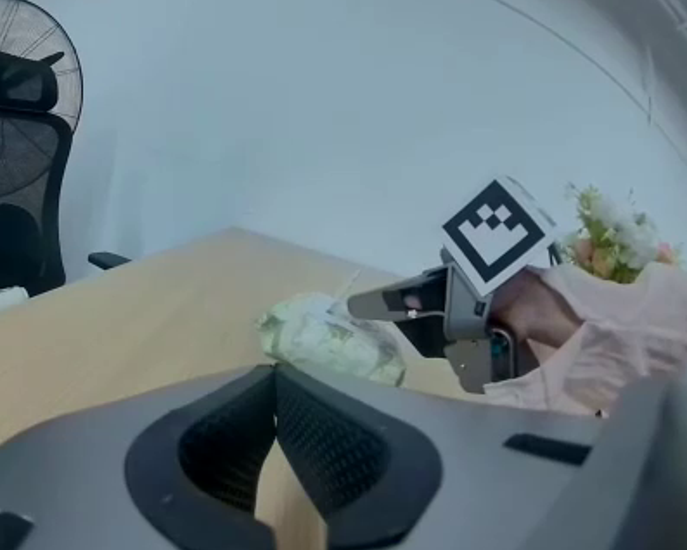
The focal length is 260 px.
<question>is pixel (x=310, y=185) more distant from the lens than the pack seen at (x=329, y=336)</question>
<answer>Yes.</answer>
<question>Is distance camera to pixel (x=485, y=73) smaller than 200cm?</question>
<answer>Yes.</answer>
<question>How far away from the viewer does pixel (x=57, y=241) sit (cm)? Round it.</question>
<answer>~47cm.</answer>
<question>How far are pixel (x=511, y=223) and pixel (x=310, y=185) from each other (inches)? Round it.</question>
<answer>~34in.</answer>
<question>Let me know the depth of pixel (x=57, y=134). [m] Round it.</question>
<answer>~0.40m.</answer>
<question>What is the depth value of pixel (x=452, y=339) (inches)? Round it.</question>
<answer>~8in.</answer>
